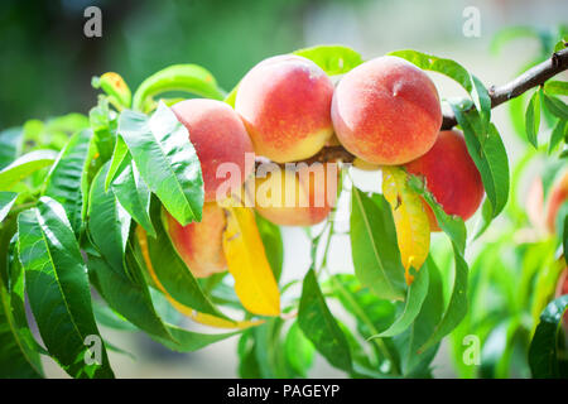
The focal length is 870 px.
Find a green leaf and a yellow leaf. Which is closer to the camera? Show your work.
Green leaf: at (58, 288), depth ≈ 53.4 cm
Yellow leaf: at (182, 307), depth ≈ 59.5 cm
Compare the depths: 53.4 < 59.5
Answer: green leaf
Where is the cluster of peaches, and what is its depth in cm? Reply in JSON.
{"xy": [318, 121], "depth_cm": 56.3}
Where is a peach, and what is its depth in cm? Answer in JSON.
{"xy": [386, 111], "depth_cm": 54.5}
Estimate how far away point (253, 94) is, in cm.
56.7
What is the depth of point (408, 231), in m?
0.56
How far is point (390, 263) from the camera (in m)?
0.59
